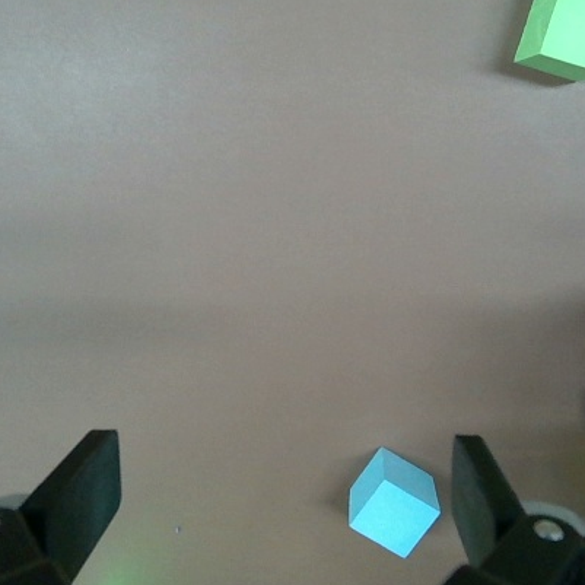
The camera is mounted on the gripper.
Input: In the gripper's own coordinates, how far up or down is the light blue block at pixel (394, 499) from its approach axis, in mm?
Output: 192 down
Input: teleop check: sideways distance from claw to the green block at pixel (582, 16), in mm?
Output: 207 to the right
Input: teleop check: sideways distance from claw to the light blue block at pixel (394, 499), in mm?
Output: 75 to the right
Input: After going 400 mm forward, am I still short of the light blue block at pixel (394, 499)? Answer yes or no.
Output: no
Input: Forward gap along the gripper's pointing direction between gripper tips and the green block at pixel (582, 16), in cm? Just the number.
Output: 28.1
